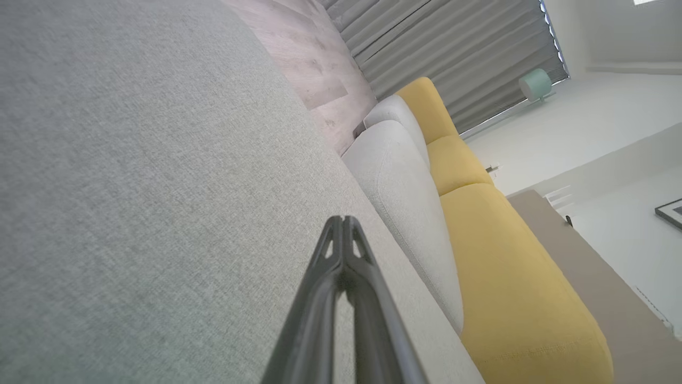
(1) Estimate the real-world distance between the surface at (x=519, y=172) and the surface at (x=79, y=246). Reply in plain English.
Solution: About 236.0 cm.
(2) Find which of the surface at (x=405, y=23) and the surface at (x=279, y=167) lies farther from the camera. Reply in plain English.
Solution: The surface at (x=405, y=23), it's more distant.
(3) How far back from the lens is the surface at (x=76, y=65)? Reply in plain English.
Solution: Roughly 13.2 cm from the viewpoint.
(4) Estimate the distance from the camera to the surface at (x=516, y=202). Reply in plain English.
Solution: About 171.1 cm from the camera.
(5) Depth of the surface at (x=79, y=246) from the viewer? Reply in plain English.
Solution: I'd estimate 10.3 cm.
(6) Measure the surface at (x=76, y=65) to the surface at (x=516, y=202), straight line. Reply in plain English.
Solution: They're about 205.6 cm apart.
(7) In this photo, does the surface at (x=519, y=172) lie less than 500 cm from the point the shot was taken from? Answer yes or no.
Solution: Yes.
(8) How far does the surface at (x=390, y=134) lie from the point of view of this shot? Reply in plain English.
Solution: It's 115.7 cm away.
